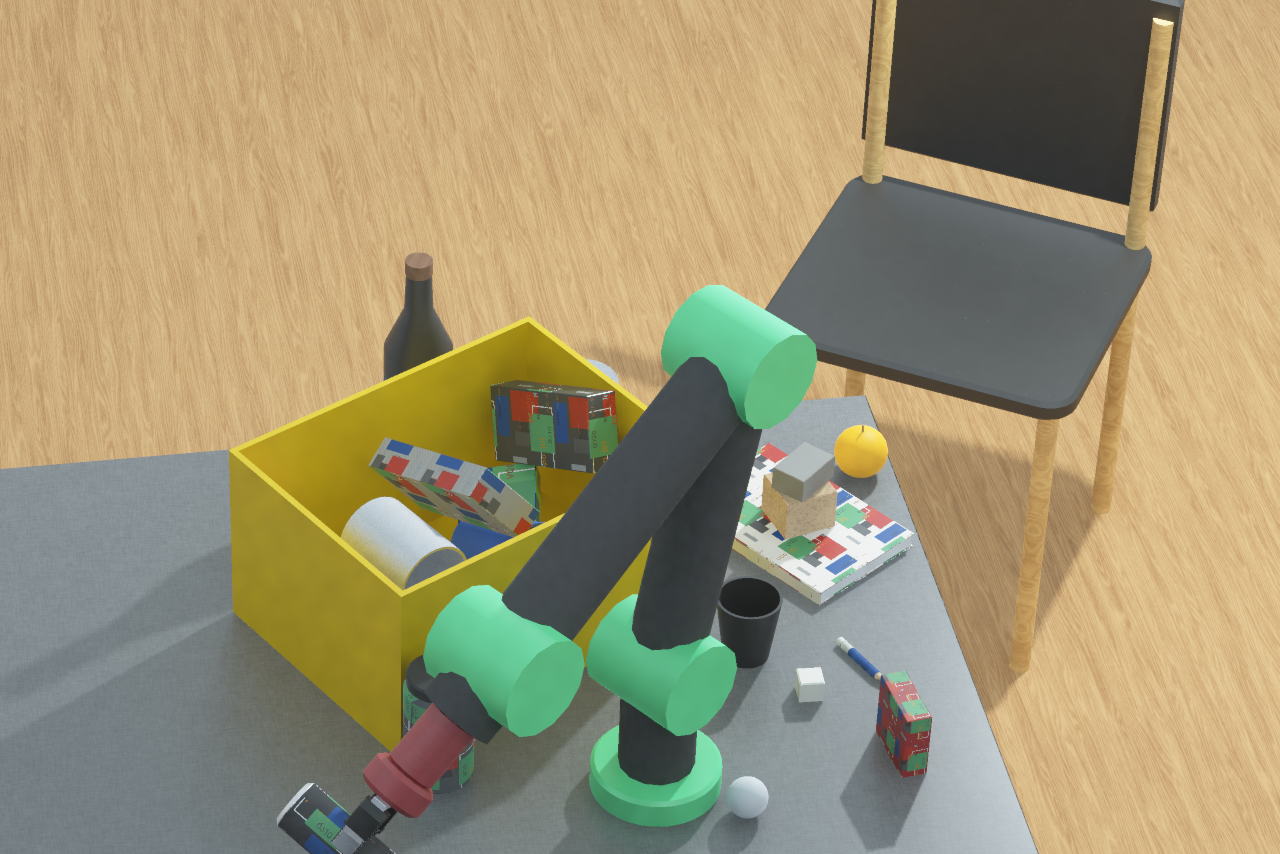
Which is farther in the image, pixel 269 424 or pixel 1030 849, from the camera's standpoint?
pixel 269 424

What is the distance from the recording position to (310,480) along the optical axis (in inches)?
182.78

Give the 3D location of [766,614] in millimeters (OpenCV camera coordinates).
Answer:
(135, 200, 4645)

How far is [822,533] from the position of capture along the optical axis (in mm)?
4795

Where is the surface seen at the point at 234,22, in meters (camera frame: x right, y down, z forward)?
(-0.667, -0.665, 7.148)

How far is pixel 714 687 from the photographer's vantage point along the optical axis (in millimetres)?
4370

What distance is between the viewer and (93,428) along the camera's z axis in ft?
20.569

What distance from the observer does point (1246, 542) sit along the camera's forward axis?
6158 mm

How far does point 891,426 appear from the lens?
634.3 centimetres

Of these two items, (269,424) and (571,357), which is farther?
(269,424)

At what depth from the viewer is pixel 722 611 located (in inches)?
180.82

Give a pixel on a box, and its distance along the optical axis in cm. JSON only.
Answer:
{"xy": [903, 724], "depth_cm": 447.0}

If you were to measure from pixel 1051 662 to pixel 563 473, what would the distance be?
1328 mm

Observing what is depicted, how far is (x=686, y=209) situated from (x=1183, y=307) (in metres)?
0.786

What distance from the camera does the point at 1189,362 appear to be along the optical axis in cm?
649.5

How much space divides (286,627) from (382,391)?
0.898 ft

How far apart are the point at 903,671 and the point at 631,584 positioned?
1.012 feet

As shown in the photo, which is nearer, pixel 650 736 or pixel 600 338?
pixel 650 736
